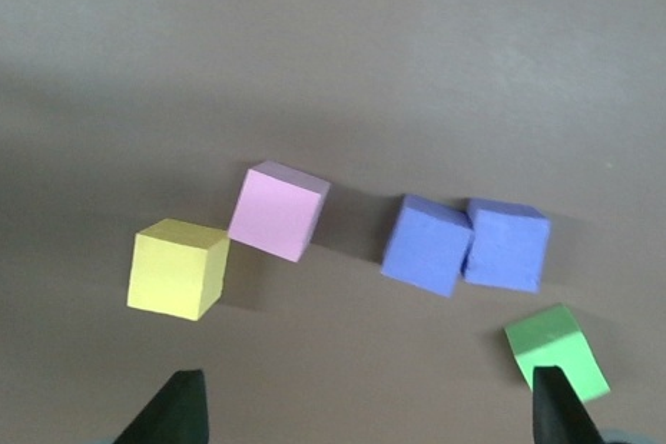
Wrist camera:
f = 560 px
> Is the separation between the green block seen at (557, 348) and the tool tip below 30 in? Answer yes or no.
Yes.
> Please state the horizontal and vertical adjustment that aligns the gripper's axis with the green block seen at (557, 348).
5.4 in to the right and 4.6 in down.
